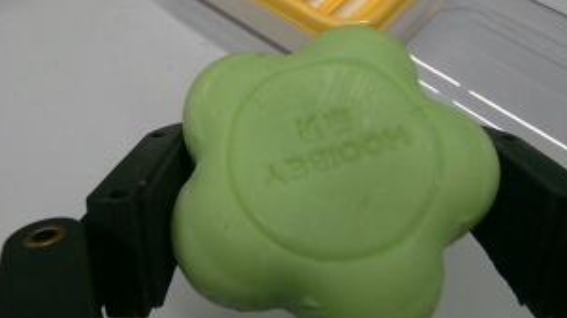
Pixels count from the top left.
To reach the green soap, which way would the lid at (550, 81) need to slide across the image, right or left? left
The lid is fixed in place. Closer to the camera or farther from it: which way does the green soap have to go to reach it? farther
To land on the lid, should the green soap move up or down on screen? up
